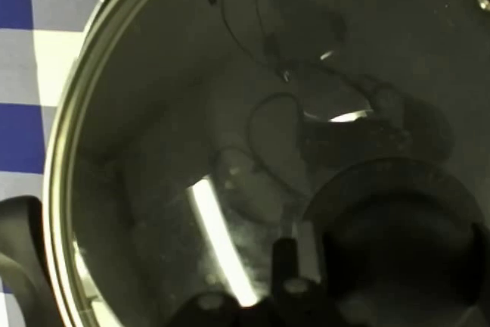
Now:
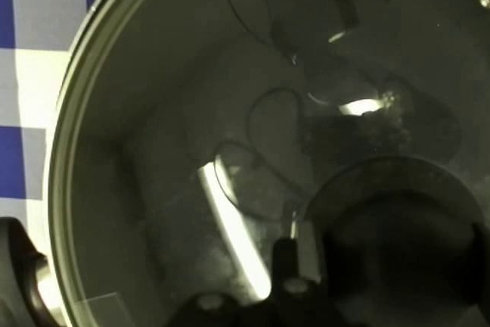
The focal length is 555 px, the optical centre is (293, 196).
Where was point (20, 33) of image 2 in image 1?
[37, 14]
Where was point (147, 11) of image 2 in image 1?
[153, 3]
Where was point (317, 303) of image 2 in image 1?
on the gripper
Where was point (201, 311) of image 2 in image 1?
on the gripper
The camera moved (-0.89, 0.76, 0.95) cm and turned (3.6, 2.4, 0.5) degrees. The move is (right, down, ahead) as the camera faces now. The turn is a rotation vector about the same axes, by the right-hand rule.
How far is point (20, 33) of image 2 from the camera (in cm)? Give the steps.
Match in image 1: (37, 14)
Lens distortion: small
Without the rotation = (37, 14) rotated by (-3.6, -2.4, -0.5) degrees = (12, 51)
Disparity in y = 51 − 33 = 18 px
Pixels from centre = 51 − 196 = -145 px
Depth = (focal length × move down − pixels from centre × move ahead) / disparity = (555 × 0.76 − (-145) × 0.95) / 18 = (421.8 − (-137.75)) / 18 = 559.55 / 18 = 31.1 cm
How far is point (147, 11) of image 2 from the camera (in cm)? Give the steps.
Match in image 1: (153, 3)
Lens distortion: small
Without the rotation = (153, 3) rotated by (-3.6, -2.4, -0.5) degrees = (129, 41)
Disparity in y = 41 − 11 = 30 px
Pixels from centre = 41 − 196 = -155 px
Depth = (focal length × move down − pixels from centre × move ahead) / disparity = (555 × 0.76 − (-155) × 0.95) / 30 = (421.8 − (-147.25)) / 30 = 569.05 / 30 = 19.0 cm
